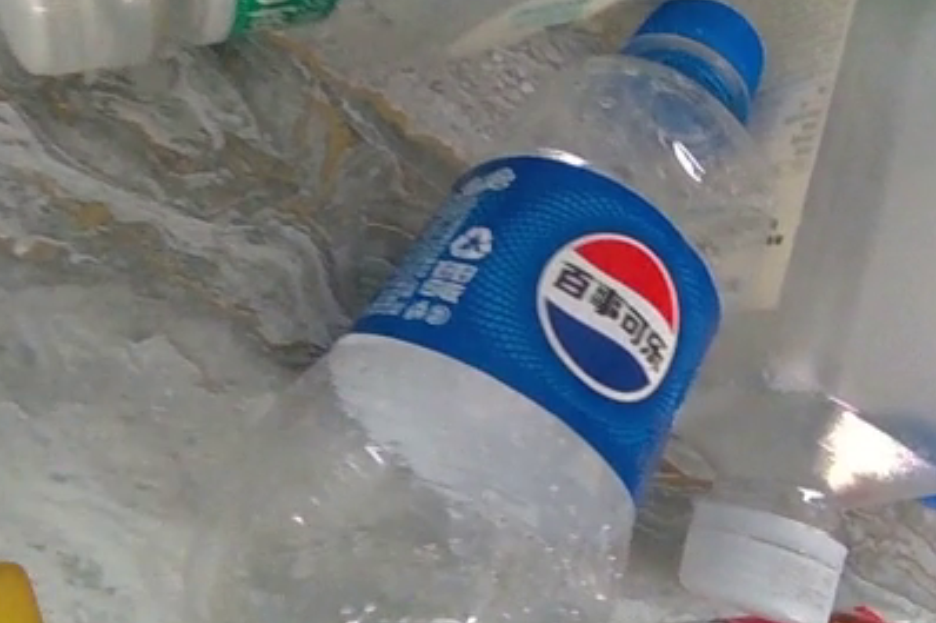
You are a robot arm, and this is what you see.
**Question:** Does the tall frosted bottle at pixel (x=859, y=414) lie more than 5 cm away from the gripper's fingertips in a direct line? Yes or no?
**Answer:** Yes

**Question:** is the robot hand on the right or left of the blue-labelled bottle at pixel (x=415, y=546) in this shot?
**Answer:** Right

